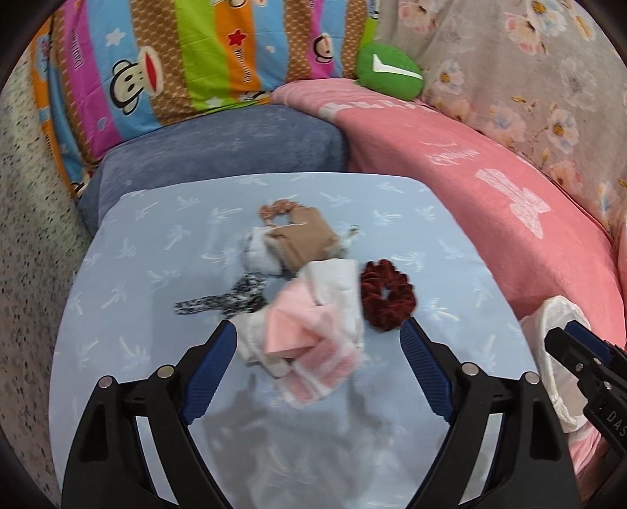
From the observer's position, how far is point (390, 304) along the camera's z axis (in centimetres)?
24.8

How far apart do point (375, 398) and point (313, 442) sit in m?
0.072

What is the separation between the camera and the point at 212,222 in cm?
32.9

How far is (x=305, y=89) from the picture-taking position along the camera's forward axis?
0.767 m

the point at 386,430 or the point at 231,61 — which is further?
the point at 231,61

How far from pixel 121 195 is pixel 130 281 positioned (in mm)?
266

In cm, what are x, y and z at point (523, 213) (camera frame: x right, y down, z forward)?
(44.7, -9.3, 37.9)

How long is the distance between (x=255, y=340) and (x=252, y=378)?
0.064m

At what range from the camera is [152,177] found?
415mm

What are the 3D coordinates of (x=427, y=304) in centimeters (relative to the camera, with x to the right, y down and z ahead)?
(13.4, 6.0, 27.2)

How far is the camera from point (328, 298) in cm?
19.7

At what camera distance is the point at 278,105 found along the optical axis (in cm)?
79.7

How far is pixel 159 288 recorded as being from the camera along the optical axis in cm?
24.9

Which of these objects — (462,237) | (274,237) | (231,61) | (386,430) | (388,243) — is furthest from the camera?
(231,61)

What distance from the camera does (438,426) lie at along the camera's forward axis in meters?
0.175

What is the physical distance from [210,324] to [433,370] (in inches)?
8.78

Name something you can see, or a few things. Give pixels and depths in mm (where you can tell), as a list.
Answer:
- speckled strip [223, 302]: 242 mm
- striped monkey cushion [187, 59]
- light-blue table [411, 243]: 341 mm

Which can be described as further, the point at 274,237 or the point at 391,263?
the point at 391,263
